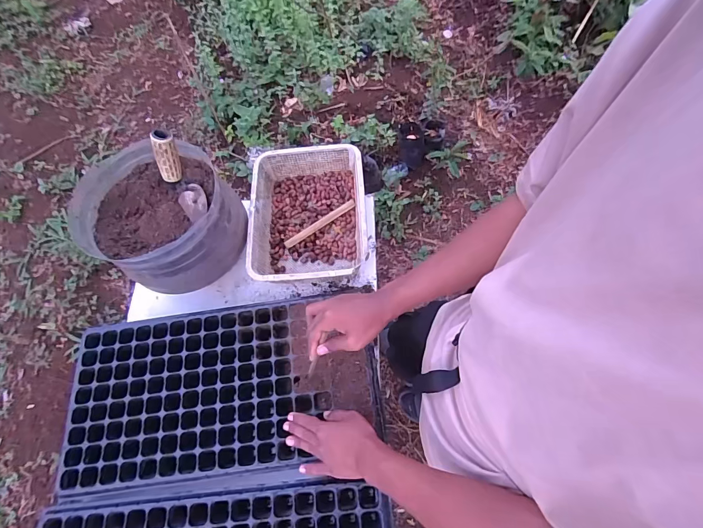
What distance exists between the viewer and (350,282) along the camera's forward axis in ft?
2.361

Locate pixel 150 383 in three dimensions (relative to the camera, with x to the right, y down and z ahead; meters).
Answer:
(-0.348, 0.206, 0.635)

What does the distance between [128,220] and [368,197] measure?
0.463m

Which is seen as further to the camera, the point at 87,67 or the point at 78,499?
the point at 87,67

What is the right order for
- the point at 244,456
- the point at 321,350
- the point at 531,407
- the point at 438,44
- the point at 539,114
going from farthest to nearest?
the point at 438,44, the point at 539,114, the point at 244,456, the point at 321,350, the point at 531,407

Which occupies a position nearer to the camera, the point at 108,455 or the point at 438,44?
the point at 108,455

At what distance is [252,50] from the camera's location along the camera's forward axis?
6.045 ft

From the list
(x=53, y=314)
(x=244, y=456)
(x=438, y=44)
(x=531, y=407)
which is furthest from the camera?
(x=438, y=44)

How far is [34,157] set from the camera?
1810 mm

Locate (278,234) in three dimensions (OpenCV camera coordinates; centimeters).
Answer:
(-15.1, -6.1, 76.1)

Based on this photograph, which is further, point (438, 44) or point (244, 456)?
point (438, 44)

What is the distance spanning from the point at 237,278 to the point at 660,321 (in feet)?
2.252

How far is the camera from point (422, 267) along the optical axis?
1.541ft

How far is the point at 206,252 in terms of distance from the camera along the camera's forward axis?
2.077 feet

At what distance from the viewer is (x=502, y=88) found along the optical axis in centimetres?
186.4

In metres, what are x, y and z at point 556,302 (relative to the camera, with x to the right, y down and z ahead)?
(0.139, 0.026, 0.249)

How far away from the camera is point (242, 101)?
5.671ft

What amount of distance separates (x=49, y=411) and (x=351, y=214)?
52.97 inches

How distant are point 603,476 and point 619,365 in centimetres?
6.0

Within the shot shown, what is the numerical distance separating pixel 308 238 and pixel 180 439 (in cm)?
41.6

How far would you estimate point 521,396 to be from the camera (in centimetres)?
26.3

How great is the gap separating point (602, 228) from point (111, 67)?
271.1cm

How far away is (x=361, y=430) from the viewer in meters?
0.493
